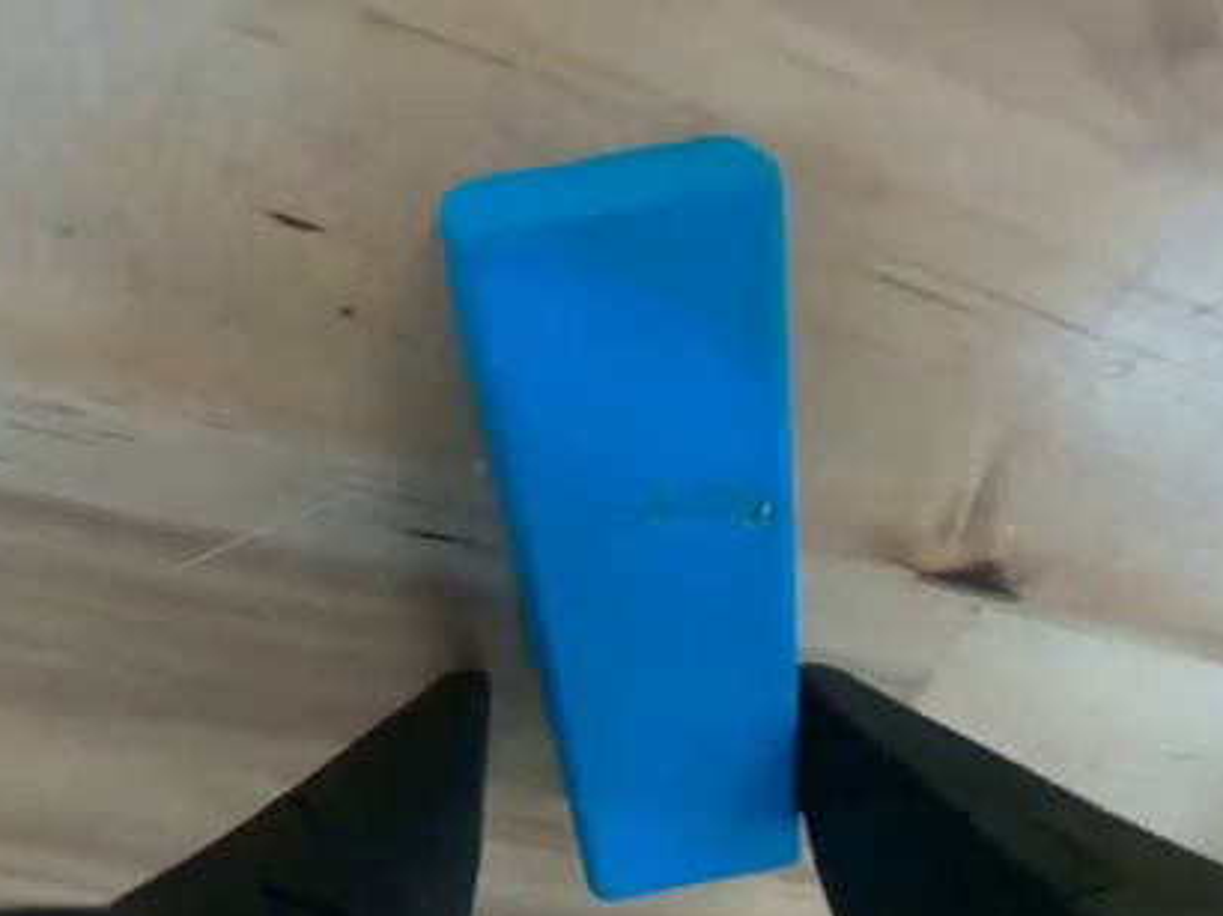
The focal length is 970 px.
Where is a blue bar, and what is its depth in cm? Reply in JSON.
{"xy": [630, 508], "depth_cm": 7.8}
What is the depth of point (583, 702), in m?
0.088
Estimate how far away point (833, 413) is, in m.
0.084
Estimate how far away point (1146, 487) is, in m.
0.092
